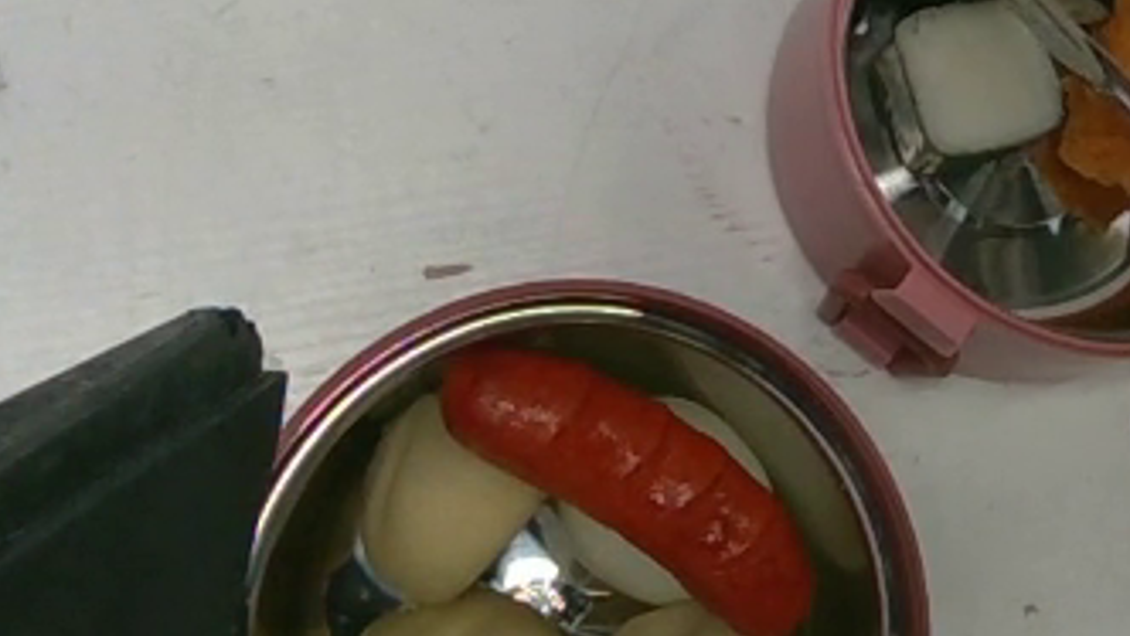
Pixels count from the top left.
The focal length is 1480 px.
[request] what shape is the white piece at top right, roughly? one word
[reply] square
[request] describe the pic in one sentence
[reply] Two pink metal-lined containers sit on a worn white surface, one holding a red sausage and pale rounded pieces, the other a white block and orange bits, with a dark gripper part at the left edge.
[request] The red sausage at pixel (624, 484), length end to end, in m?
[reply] I'd say 0.092 m.
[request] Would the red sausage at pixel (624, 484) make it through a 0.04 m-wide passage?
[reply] yes
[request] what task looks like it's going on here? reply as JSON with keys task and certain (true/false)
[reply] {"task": "handling or sorting food items in containers", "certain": false}
